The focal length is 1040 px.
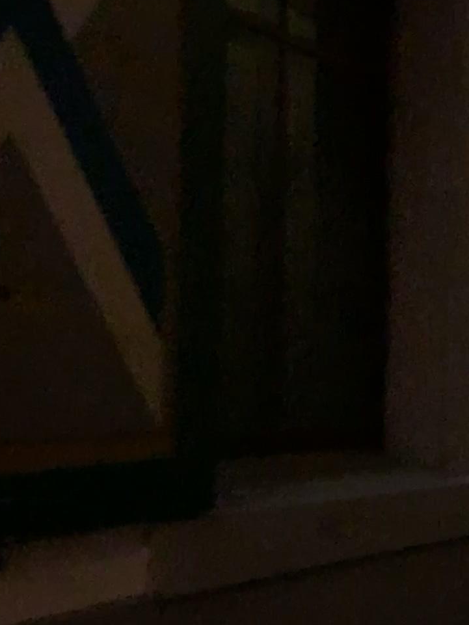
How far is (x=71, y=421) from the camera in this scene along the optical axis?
5.27 ft

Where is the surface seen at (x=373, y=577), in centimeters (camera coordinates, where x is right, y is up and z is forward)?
(31, -59, 230)

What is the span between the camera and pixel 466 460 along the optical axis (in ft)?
8.79

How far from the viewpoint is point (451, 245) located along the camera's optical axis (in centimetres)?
270

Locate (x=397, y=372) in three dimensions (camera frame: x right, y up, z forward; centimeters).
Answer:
(42, -16, 270)

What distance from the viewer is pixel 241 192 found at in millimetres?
2352

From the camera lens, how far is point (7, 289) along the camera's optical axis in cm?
151

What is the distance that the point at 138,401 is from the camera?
68.2 inches

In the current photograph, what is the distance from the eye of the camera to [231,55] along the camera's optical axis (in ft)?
7.68

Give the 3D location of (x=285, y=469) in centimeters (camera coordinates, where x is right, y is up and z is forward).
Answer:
(11, -35, 230)

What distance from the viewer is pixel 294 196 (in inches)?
101

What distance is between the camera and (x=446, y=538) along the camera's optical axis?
255 cm
